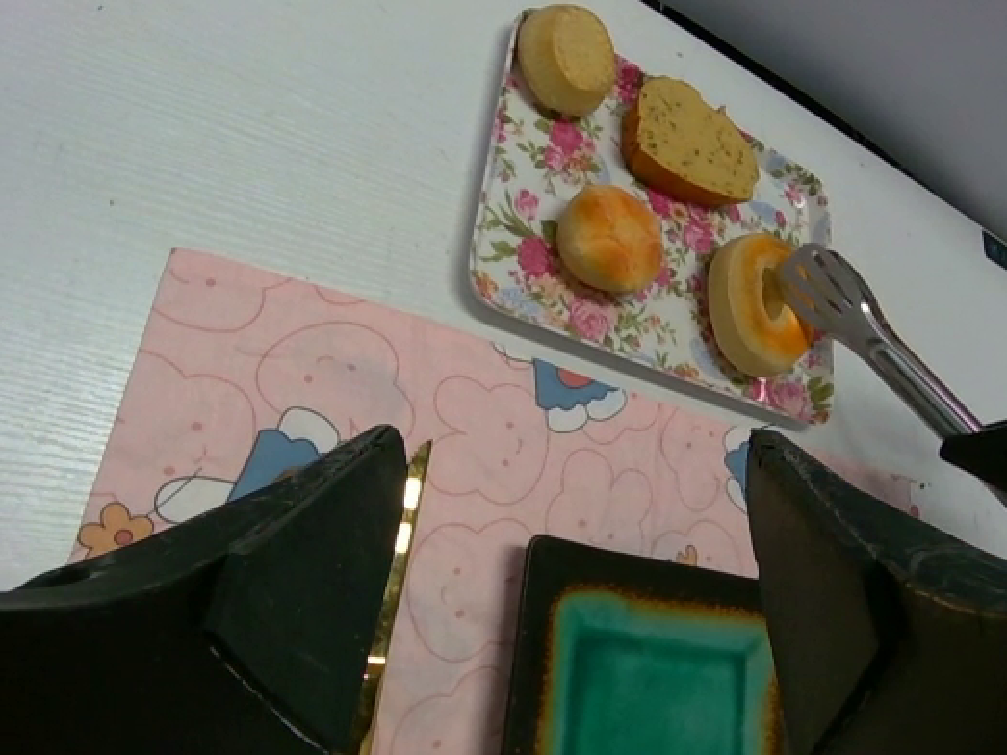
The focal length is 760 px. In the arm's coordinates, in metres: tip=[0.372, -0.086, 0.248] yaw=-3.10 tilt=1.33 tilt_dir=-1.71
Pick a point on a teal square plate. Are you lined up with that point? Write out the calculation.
Teal square plate: pixel (642, 705)
Going straight down, the gripper lands at: (265, 562)
Offset right in the picture ~ 0.200 m
Offset up in the picture ~ -0.059 m
Picture right, in the arm's axes = (cos(yaw), sin(yaw)) = (cos(-3.10), sin(-3.10)) = (-0.999, -0.042)
Picture up, in the arm's axes = (-sin(yaw), cos(yaw)) = (0.042, -0.999)
Move = offset right * picture right + offset up * picture up = 0.200 * (-0.999, -0.042) + (-0.059) * (0.042, -0.999) = (-0.202, 0.051) m
Target = tip + move = (0.372, -0.086) + (-0.202, 0.051) = (0.170, -0.035) m
Distance to move = sqrt((-0.202)**2 + 0.051**2) = 0.208 m
Lined up (within 0.02 m)? 0.208 >= 0.02, so no
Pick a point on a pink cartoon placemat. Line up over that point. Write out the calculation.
Pink cartoon placemat: pixel (264, 368)
Going straight down, the gripper lands at: (265, 562)
Offset right in the picture ~ -0.016 m
Offset up in the picture ~ 0.084 m
Picture right, in the arm's axes = (cos(yaw), sin(yaw)) = (cos(-3.10), sin(-3.10)) = (-0.999, -0.042)
Picture up, in the arm's axes = (-sin(yaw), cos(yaw)) = (0.042, -0.999)
Move = offset right * picture right + offset up * picture up = -0.016 * (-0.999, -0.042) + 0.084 * (0.042, -0.999) = (0.020, -0.083) m
Target = tip + move = (0.372, -0.086) + (0.020, -0.083) = (0.392, -0.169) m
Distance to move = sqrt(0.020**2 + (-0.083)**2) = 0.085 m
Already lined up (within 0.02 m)? 0.085 >= 0.02, so no
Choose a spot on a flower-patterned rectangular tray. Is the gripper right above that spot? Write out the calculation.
Flower-patterned rectangular tray: pixel (543, 156)
Going straight down, the gripper lands at: (265, 562)
Offset right in the picture ~ 0.118 m
Offset up in the picture ~ 0.252 m
Picture right, in the arm's axes = (cos(yaw), sin(yaw)) = (cos(-3.10), sin(-3.10)) = (-0.999, -0.042)
Picture up, in the arm's axes = (-sin(yaw), cos(yaw)) = (0.042, -0.999)
Move = offset right * picture right + offset up * picture up = 0.118 * (-0.999, -0.042) + 0.252 * (0.042, -0.999) = (-0.107, -0.257) m
Target = tip + move = (0.372, -0.086) + (-0.107, -0.257) = (0.265, -0.343) m
Distance to move = sqrt((-0.107)**2 + (-0.257)**2) = 0.278 m
Lined up (within 0.02 m)? 0.278 >= 0.02, so no
